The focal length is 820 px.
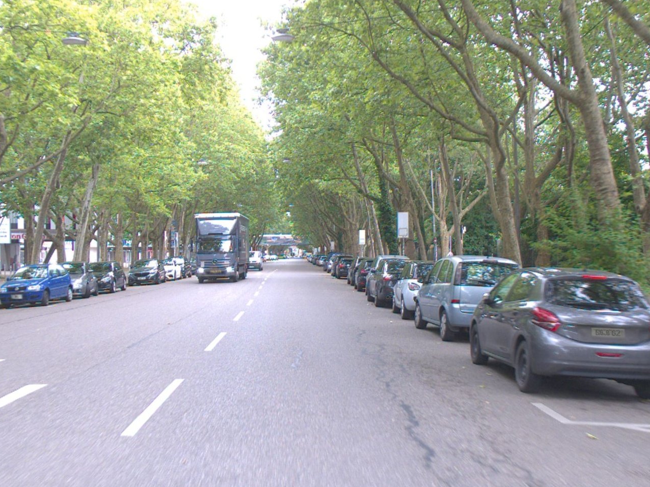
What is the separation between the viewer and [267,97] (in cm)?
5268

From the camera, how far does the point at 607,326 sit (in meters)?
9.49

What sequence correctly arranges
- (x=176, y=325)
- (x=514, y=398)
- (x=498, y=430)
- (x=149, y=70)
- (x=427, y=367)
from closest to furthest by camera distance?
(x=498, y=430), (x=514, y=398), (x=427, y=367), (x=176, y=325), (x=149, y=70)

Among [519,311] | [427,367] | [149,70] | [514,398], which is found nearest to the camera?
[514,398]

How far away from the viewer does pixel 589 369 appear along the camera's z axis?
942 centimetres

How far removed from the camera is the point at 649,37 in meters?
11.2

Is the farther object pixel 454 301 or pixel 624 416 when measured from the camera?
pixel 454 301

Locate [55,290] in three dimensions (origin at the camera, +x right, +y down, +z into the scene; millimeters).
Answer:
(-9609, 1582, 28852)

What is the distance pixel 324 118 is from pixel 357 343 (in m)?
24.4

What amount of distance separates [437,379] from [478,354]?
6.97 feet

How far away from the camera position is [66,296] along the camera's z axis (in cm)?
3001

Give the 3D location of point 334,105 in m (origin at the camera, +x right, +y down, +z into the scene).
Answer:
(0.34, -4.93, 30.67)

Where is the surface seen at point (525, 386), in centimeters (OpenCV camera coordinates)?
(243, 165, 996)

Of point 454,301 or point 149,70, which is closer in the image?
point 454,301

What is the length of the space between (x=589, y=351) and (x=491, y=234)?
2624 inches

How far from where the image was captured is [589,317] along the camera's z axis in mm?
9488

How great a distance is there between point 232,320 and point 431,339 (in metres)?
5.63

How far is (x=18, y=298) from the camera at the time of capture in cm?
2755

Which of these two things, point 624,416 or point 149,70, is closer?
point 624,416

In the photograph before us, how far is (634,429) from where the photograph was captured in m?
7.76

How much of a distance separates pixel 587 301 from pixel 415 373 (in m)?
2.50

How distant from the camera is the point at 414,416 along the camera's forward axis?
25.9 ft

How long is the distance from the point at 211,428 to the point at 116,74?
28.2 m
